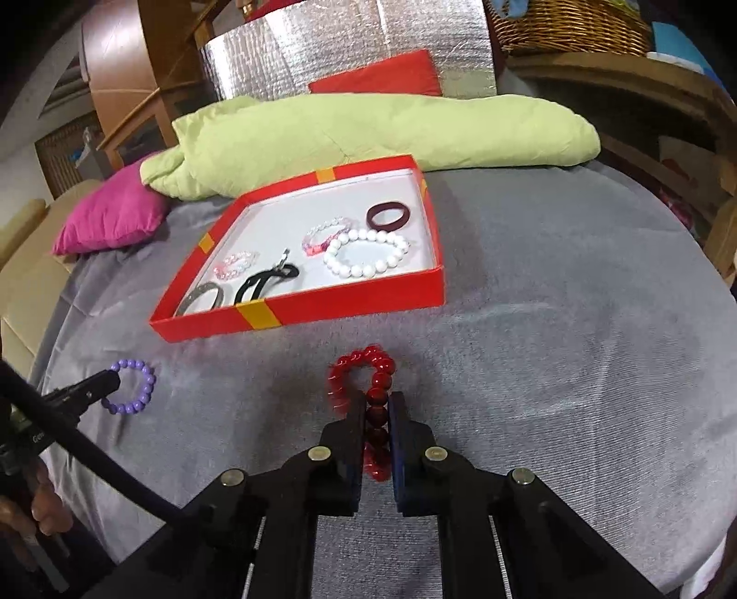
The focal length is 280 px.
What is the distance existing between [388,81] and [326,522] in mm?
992

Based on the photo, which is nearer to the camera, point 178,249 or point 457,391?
point 457,391

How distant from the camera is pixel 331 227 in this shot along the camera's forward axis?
0.893 feet

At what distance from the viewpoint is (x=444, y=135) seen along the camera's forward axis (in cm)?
32.1

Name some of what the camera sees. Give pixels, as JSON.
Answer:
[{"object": "red bead bracelet", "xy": [363, 362]}]

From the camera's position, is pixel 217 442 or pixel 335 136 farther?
pixel 335 136

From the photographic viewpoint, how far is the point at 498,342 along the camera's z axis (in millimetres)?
154

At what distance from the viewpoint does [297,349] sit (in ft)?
0.601

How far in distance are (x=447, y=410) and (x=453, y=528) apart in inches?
3.54

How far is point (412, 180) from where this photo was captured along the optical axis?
1.063 ft

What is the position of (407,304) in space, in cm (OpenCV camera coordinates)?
(2.2, -1.3, 18.1)

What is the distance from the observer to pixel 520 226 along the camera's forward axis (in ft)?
0.761

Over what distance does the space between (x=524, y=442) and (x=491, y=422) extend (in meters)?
0.020

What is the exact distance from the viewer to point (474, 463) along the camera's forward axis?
4.53 inches

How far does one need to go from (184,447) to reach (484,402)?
0.192m

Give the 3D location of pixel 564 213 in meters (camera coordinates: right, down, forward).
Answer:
(0.209, -0.122, 0.241)

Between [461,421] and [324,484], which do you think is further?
[461,421]

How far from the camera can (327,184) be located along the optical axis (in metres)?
0.364
